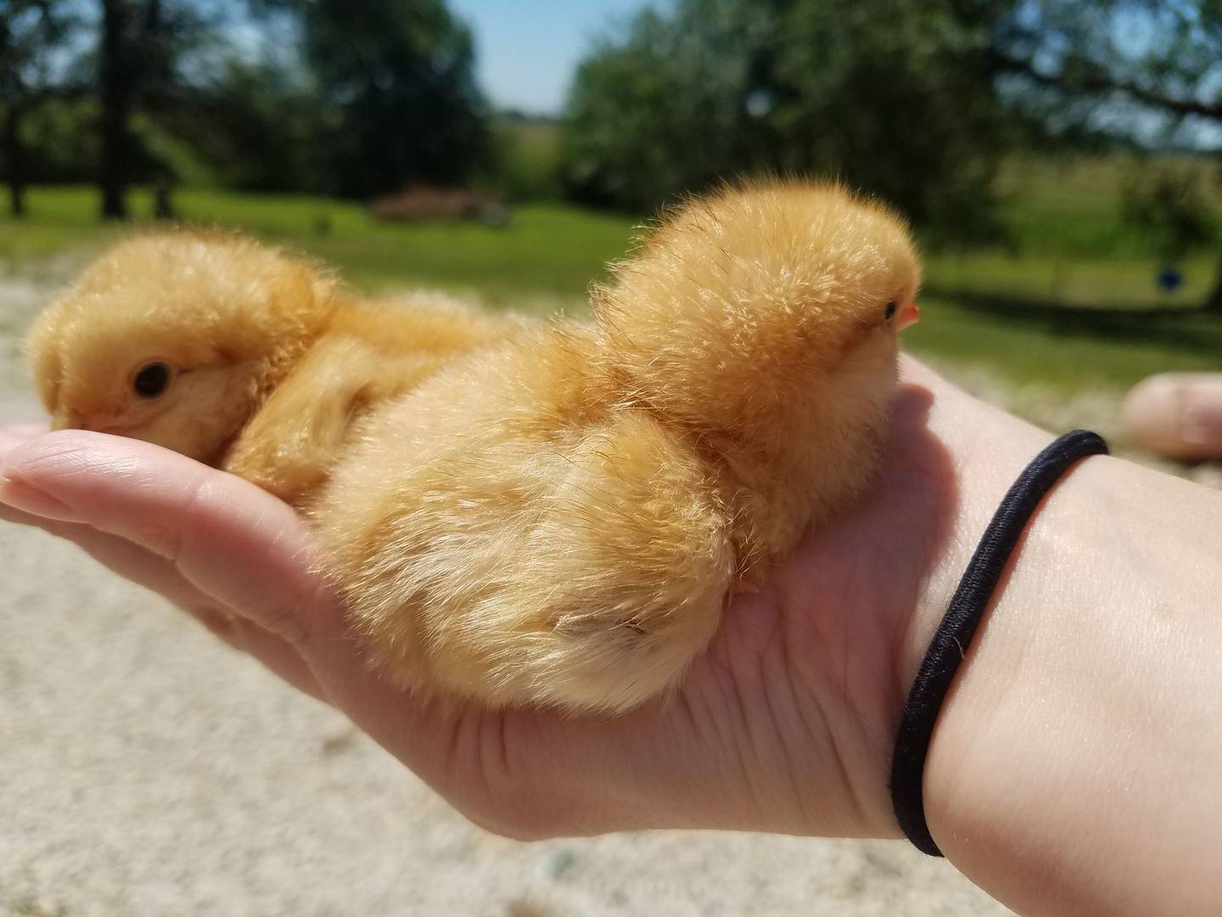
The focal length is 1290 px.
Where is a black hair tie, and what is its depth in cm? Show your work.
Pixel: (968, 625)
Endpoints: (899, 819), (1074, 430)
Span in pixels = sqrt((1074 - 899)^2 + (819 - 430)^2) = 427 px
Physical span ≈ 5.4 cm
Distance from the camera = focal length * physical span / span in pixels = 1290 * 5.4 / 427 = 16.3 cm
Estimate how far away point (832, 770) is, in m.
0.17
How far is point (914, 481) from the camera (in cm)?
18.4
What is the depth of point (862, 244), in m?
0.17
